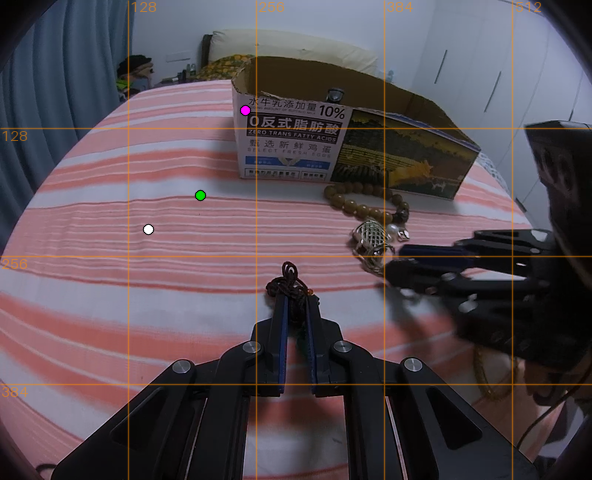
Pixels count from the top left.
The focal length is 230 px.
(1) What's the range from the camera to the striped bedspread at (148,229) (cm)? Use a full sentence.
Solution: The camera is separated from the striped bedspread at (148,229) by 14.7 cm.
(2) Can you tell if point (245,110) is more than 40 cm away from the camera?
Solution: No.
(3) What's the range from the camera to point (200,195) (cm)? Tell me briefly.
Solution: The scene depth at point (200,195) is 17.7 cm.
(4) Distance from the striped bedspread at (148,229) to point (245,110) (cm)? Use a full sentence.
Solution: Taking depth into account, point (245,110) and the striped bedspread at (148,229) are 11.6 cm apart.
